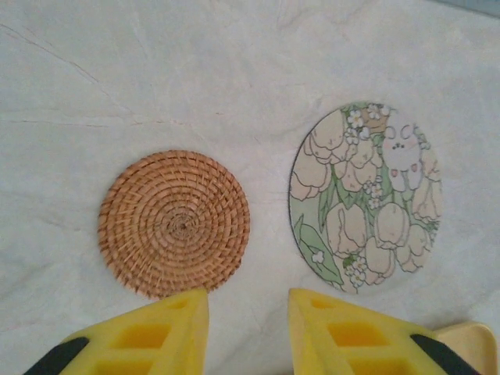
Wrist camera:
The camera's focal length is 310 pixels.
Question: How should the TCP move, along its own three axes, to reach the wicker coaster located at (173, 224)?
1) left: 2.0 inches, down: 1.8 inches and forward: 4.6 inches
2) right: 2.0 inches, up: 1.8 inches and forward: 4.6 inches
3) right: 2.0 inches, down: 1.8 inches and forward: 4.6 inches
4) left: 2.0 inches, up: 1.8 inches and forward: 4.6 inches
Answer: 1)

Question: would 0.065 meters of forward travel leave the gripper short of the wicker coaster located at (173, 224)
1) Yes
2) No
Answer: 1)

